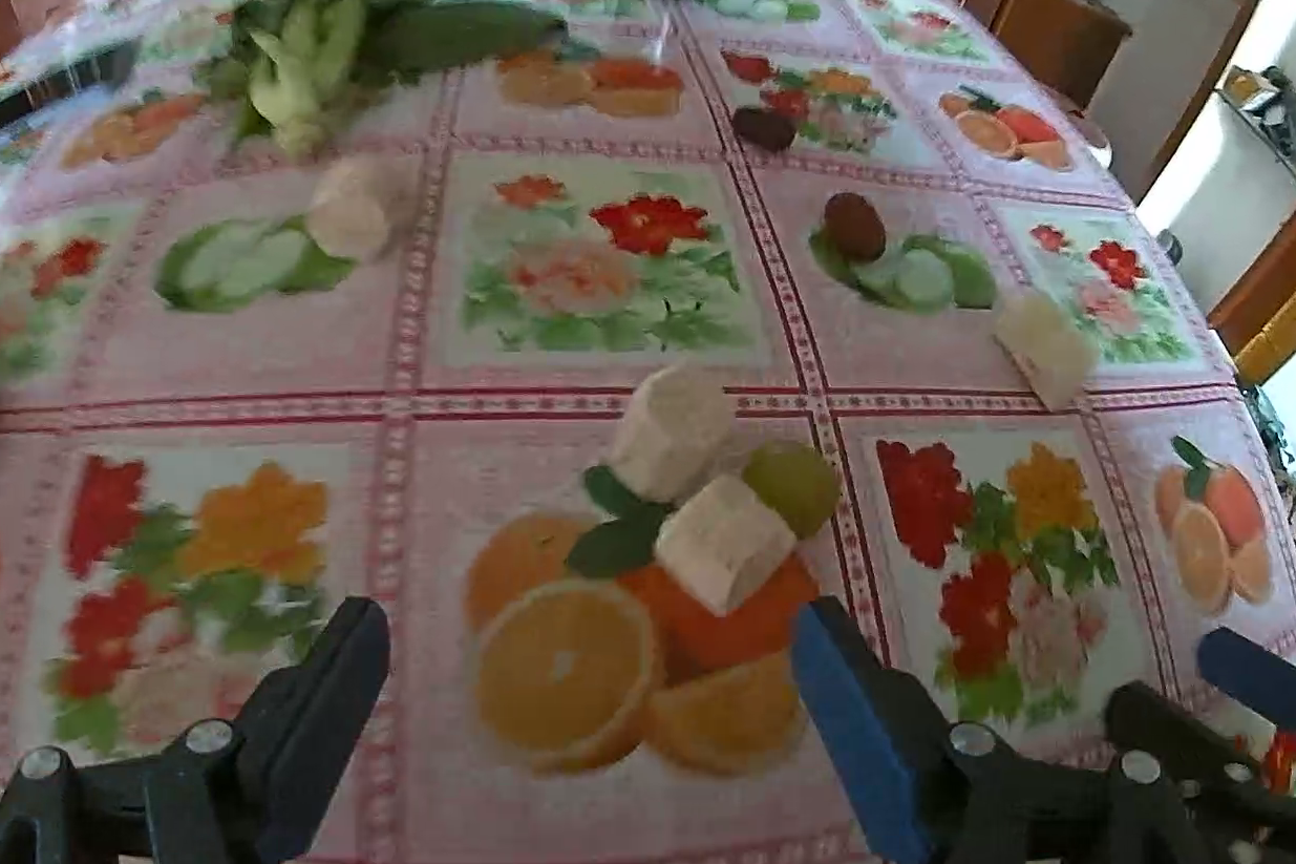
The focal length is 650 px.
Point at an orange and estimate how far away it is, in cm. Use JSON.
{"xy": [571, 660], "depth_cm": 14.5}
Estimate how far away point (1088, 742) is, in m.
0.134
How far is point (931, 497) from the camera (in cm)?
17.3
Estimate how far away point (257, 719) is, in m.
0.073
